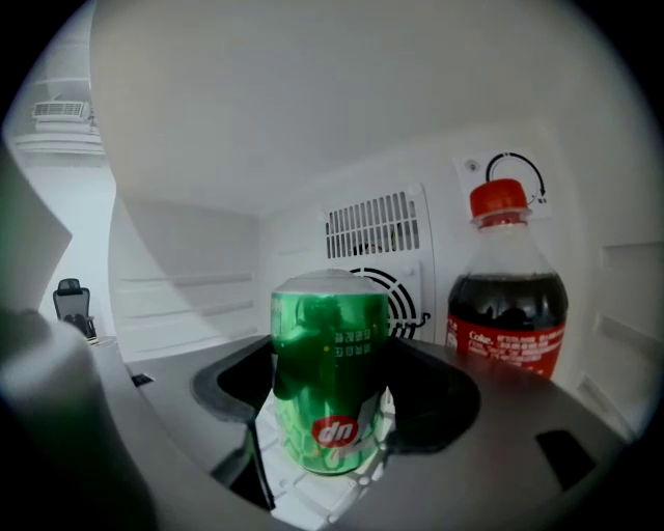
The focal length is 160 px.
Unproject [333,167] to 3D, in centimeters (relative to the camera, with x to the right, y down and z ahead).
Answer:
(0.1, -8.5, 12.8)

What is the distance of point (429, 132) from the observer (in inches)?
3.18

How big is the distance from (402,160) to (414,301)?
10.1 centimetres

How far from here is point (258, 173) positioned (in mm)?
128

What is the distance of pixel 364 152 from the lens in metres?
0.110

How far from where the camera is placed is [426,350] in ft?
0.243

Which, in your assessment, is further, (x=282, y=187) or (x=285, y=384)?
(x=282, y=187)

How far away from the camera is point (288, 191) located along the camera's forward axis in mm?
163

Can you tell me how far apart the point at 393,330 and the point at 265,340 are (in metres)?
0.087

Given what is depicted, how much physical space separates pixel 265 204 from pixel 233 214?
48mm

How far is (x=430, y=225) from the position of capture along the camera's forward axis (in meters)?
0.090

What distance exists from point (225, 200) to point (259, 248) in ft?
0.268

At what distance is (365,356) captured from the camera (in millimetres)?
80

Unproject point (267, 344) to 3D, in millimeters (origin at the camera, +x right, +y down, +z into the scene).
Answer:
(-41, 52, 88)

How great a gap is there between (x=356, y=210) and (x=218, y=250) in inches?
6.93

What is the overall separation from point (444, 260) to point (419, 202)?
0.042 metres

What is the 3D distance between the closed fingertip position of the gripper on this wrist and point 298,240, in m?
0.104

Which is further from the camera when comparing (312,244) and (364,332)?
(312,244)

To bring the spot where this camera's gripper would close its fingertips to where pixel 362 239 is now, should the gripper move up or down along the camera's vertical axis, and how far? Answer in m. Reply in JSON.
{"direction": "up", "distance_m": 0.071}

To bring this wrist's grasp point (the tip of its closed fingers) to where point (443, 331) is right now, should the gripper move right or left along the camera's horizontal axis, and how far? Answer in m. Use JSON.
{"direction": "right", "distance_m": 0.076}

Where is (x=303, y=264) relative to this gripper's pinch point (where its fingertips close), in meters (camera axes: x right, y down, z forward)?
(-0.024, -0.050, 0.058)

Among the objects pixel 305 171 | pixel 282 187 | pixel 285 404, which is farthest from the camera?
pixel 282 187

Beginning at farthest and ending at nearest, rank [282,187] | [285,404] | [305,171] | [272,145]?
[282,187]
[305,171]
[272,145]
[285,404]

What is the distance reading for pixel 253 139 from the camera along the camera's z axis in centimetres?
8.8

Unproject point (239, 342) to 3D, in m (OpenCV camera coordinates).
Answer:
(-0.058, 0.050, 0.082)

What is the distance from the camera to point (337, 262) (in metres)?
0.136
